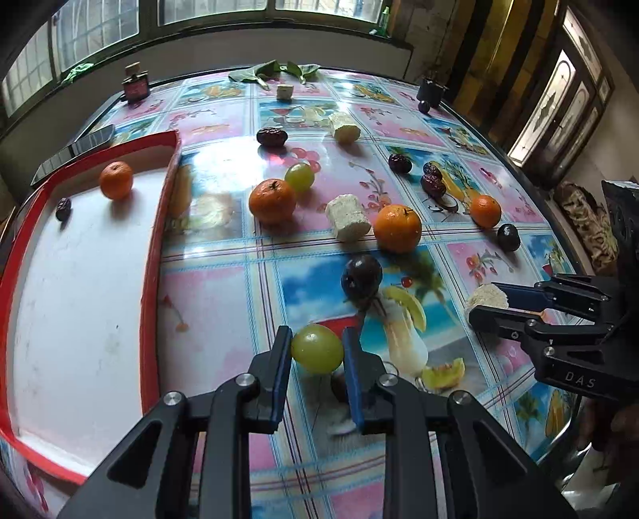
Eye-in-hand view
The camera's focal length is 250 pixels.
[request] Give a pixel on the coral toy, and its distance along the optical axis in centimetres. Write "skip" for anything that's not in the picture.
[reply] skip
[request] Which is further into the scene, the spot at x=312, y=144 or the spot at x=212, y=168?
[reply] the spot at x=312, y=144
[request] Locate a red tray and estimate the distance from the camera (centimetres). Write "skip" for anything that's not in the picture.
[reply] x=150, y=256, 11.9 cm
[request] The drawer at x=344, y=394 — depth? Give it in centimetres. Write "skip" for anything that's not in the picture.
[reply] skip
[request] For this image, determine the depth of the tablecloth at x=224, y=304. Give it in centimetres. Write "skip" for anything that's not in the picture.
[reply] around 14.1 cm
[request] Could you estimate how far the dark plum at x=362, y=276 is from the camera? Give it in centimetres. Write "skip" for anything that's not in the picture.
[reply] around 14.2 cm
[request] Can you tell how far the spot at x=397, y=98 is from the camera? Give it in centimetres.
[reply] around 40.1 cm
